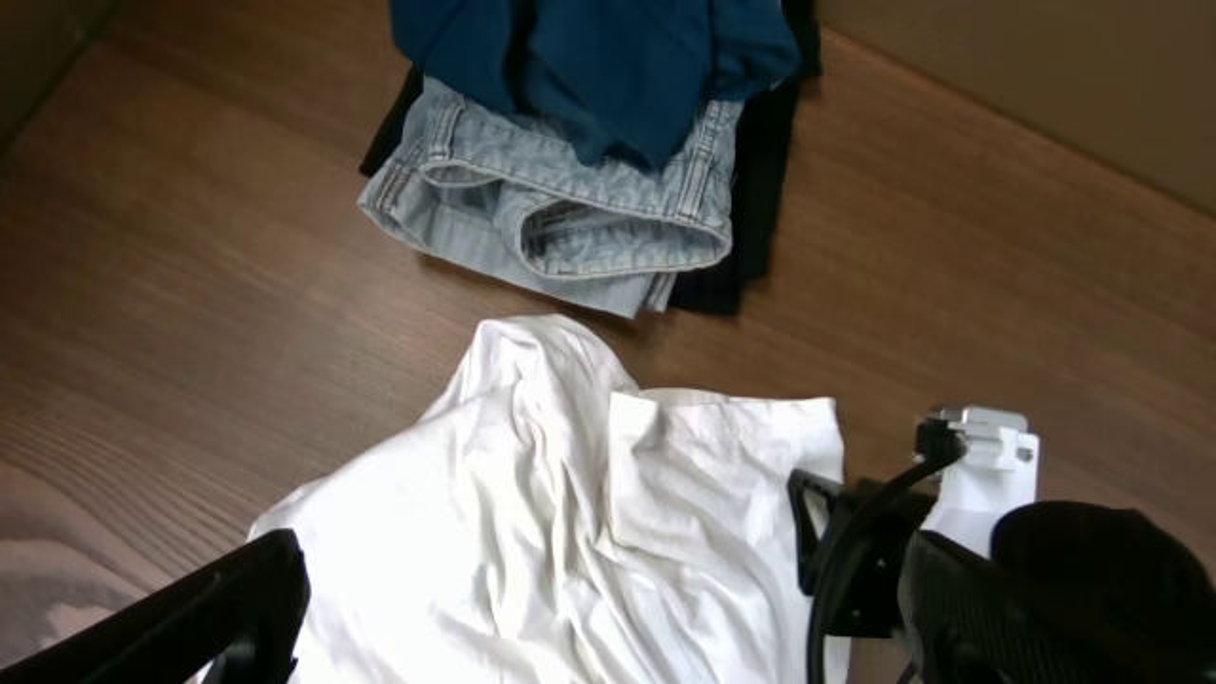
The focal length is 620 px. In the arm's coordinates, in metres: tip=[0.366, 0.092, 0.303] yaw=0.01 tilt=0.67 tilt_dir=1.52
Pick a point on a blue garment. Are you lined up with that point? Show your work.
Blue garment: pixel (608, 69)
Spot straight below the gripper: (580, 497)
Error right in the picture ≈ 0.009 m
Error up in the picture ≈ 0.237 m
Picture right, in the arm's axes = (cos(yaw), sin(yaw)) = (cos(0.01), sin(0.01)) = (1.000, 0.010)
Picture up, in the arm's axes = (-sin(yaw), cos(yaw)) = (-0.010, 1.000)
Move = error right × picture right + error up × picture up = 0.009 × (1.000, 0.010) + 0.237 × (-0.010, 1.000) = (0.007, 0.237) m
Target = tip + move = (0.366, 0.092) + (0.007, 0.237) = (0.373, 0.329) m
Length of the move = √(0.007² + 0.237²) = 0.237 m
Lined up (within 0.02 m)? 0.237 ≥ 0.02, so no
